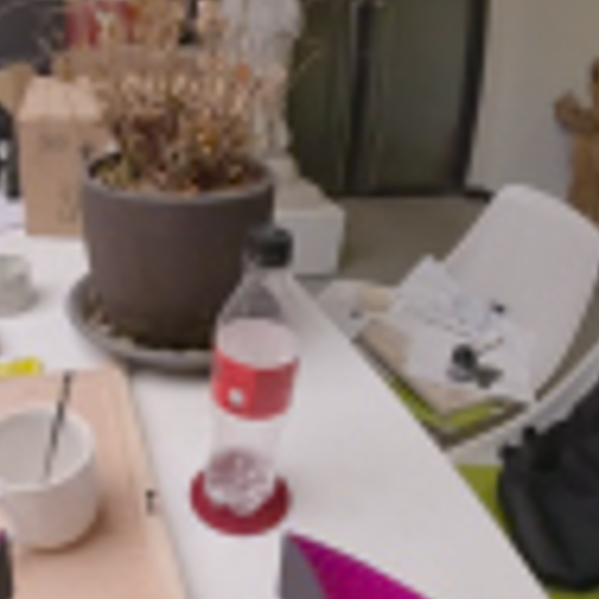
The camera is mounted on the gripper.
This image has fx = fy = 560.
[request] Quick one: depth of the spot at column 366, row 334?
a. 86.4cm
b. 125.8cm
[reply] b.
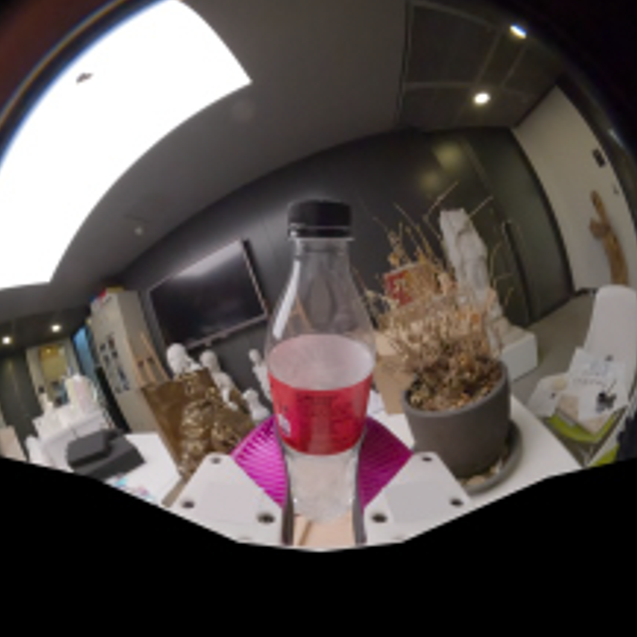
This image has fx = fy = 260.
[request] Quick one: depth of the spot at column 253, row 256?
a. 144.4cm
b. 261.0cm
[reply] b.
